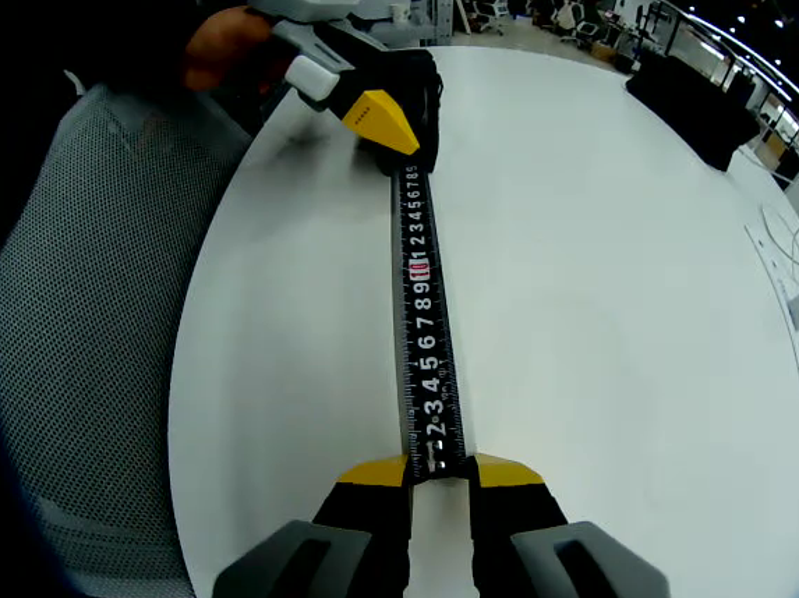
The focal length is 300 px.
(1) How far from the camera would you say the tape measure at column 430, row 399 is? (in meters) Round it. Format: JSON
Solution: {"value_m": 0.12}
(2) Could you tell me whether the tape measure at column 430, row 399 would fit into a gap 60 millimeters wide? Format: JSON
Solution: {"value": true}
